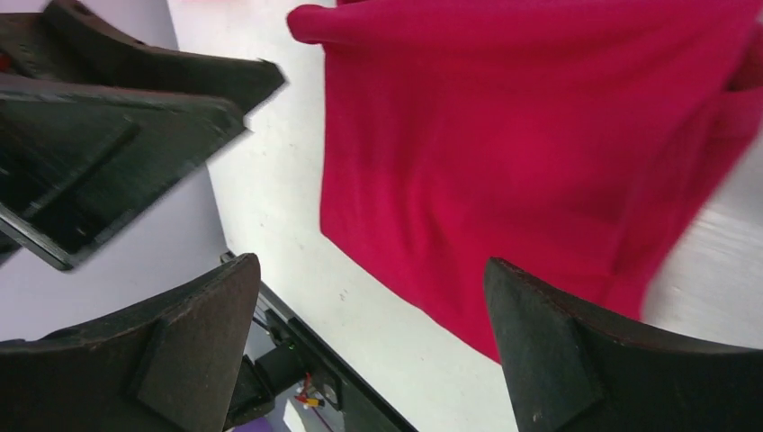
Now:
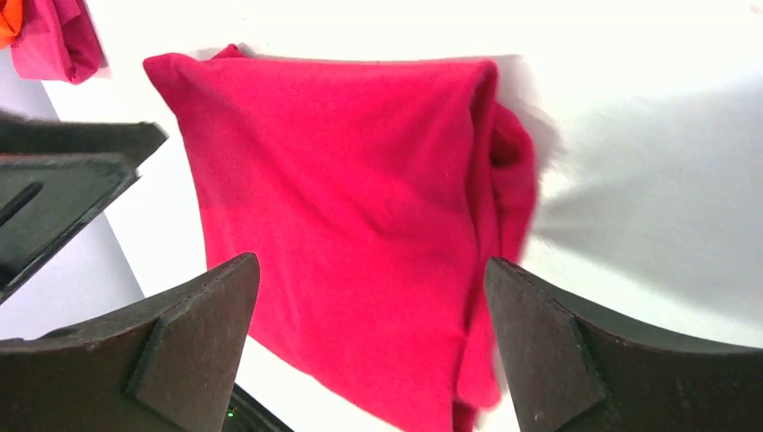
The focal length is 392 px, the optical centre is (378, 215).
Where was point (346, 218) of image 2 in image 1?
[510, 142]
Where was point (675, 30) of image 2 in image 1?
out of view
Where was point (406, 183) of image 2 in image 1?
[602, 104]
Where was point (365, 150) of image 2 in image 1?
[559, 67]
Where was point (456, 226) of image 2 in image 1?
[653, 154]
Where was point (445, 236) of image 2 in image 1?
[634, 165]
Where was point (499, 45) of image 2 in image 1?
out of view
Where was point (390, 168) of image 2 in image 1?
[586, 88]
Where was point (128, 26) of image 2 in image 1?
out of view
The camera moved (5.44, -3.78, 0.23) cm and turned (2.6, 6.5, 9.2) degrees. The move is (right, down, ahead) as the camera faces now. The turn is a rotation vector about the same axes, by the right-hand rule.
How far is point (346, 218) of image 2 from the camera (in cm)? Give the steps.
Match in image 1: (510, 142)
Lens distortion: small
Without the rotation = (510, 142) rotated by (-2.6, -6.5, -9.2) degrees = (450, 146)
Shift in x = 450 - 346 = 104 px
Pixels from centre = 450 - 378 = 72 px
Depth = (focal length · move right - pixels from centre · move ahead) / shift = (392 · 5.44 - 72 · 0.23) / 104 = (2132.48 - 16.56) / 104 = 2115.92 / 104 = 20.3 cm
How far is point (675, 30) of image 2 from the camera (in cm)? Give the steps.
Match in image 1: out of view, so can't triangulate
Estimated depth ≈ 10.3 cm
